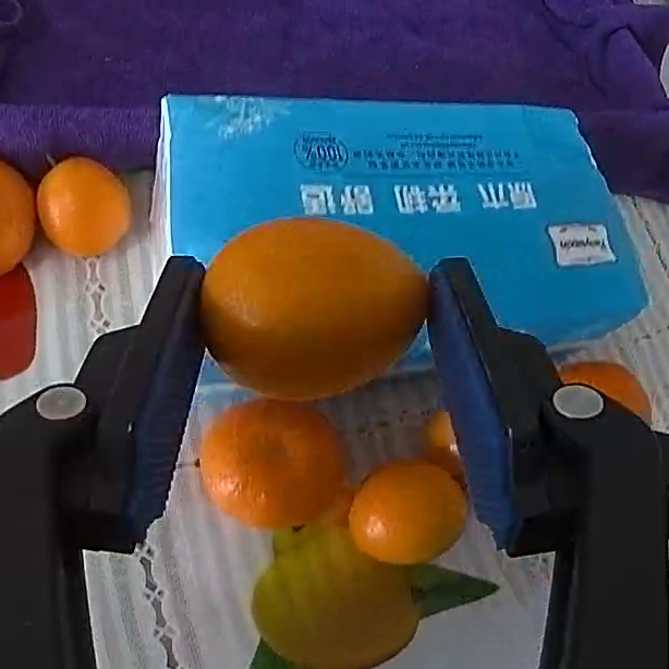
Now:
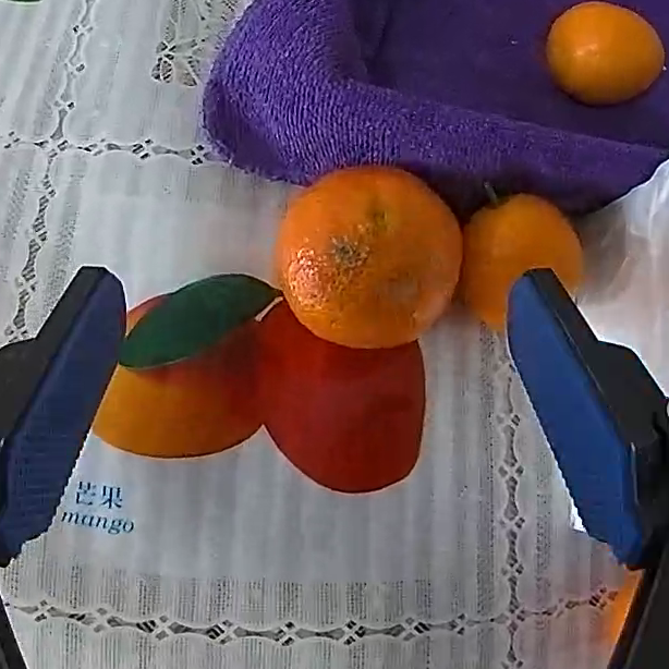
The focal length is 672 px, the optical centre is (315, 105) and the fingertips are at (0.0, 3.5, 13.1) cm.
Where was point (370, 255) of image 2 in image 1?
out of view
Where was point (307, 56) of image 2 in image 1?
out of view
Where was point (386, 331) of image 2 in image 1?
out of view
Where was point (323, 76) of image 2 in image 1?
out of view
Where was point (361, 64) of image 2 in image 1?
out of view
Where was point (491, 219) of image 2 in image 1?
[50, 178]
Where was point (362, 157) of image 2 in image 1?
out of view
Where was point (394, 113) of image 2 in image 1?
out of view
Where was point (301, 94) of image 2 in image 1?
out of view
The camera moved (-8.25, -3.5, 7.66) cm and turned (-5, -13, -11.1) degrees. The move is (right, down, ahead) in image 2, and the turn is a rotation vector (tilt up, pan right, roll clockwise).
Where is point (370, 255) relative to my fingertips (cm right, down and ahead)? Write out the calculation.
Same point in image 1: out of view, so can't triangulate
Depth by eye ≈ 13.9 cm
Right of the camera = (x − centre x) × depth / focal length = (370 − 315) × 13.9 / 672 = 1.1 cm
Down from the camera = (y − centre y) × depth / focal length = (255 − 105) × 13.9 / 672 = 3.1 cm
Offset = (right, down, depth) − fingertips = (1.1, 3.1, 13.9) − (0.0, 3.5, 13.1) = (1.1, -0.4, 0.8) cm
Between the fingers? maybe
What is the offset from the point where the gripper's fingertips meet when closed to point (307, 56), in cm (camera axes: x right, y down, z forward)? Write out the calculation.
Same point in image 1: out of view, so can't triangulate
Depth by eye ≈ 15.4 cm
Right of the camera = (x − centre x) × depth / focal length = (307 − 315) × 15.4 / 672 = -0.2 cm
Down from the camera = (y − centre y) × depth / focal length = (56 − 105) × 15.4 / 672 = -1.1 cm
Offset = (right, down, depth) − fingertips = (-0.2, -1.1, 15.4) − (0.0, 3.5, 13.1) = (-0.2, -4.6, 2.3) cm
Between the fingers? no
